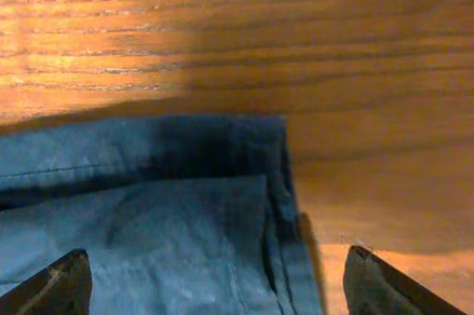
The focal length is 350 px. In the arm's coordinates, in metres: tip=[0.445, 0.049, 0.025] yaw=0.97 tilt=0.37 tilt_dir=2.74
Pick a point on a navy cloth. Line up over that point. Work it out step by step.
Navy cloth: pixel (159, 192)
Going straight down, the gripper lands at: (221, 240)
Error right in the image ≈ -0.022 m
Error up in the image ≈ 0.016 m
Image right, in the arm's axes = (cos(yaw), sin(yaw)) = (cos(0.97), sin(0.97)) = (0.565, 0.825)
Image up, in the arm's axes = (-sin(yaw), cos(yaw)) = (-0.825, 0.565)
Move = error right × image right + error up × image up = -0.022 × (0.565, 0.825) + 0.016 × (-0.825, 0.565) = (-0.026, -0.009) m
Goal = tip + move = (0.445, 0.049) + (-0.026, -0.009) = (0.419, 0.040) m
Distance to move = √((-0.026)² + (-0.009)²) = 0.028 m
Lined up before moving (within 0.02 m)? 0.028 ≥ 0.02, so no
